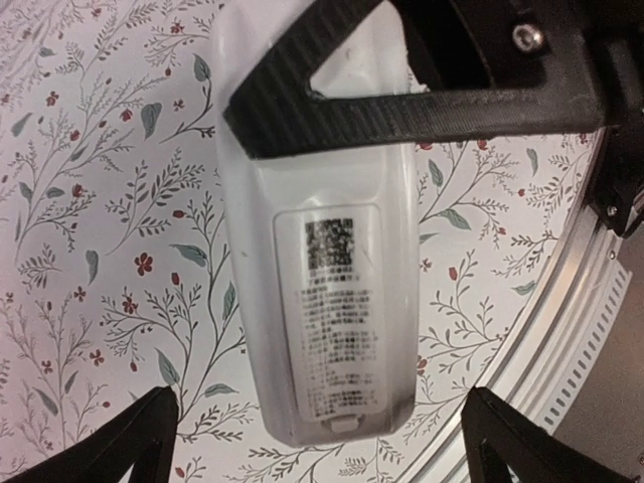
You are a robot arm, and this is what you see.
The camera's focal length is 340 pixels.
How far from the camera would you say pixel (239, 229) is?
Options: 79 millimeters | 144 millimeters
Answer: 79 millimeters
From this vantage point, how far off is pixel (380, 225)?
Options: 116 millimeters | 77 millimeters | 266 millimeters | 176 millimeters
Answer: 77 millimeters
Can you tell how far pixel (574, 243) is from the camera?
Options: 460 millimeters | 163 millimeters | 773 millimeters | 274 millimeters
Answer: 274 millimeters
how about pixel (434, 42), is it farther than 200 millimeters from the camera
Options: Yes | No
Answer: No
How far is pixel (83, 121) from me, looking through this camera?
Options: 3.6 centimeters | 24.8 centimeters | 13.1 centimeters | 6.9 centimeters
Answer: 24.8 centimeters
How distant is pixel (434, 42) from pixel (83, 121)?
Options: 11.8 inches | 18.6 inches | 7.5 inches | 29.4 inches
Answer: 11.8 inches
